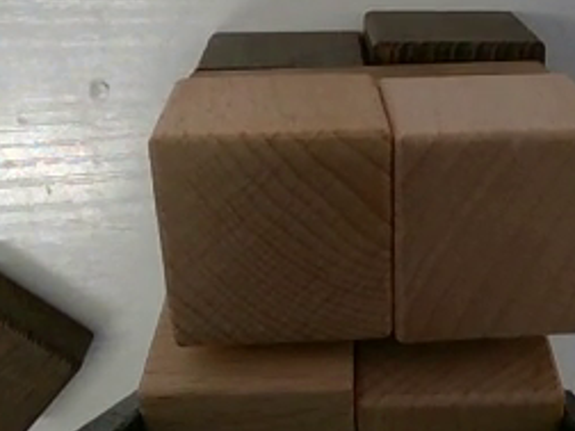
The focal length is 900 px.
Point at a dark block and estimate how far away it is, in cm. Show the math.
Position in the image: (395, 35)
Edge pixels: (366, 37), (537, 37)
Span in pixels = 537 − 366 = 171 px
Real span ≈ 2.9 cm
Distance = focal length × real span ÷ span in pixels = 900 × 2.9 ÷ 171 = 15.3 cm
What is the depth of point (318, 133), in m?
0.107
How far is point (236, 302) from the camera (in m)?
0.116
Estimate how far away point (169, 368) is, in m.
0.124
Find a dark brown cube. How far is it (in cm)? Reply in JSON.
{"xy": [1, 352], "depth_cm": 18.6}
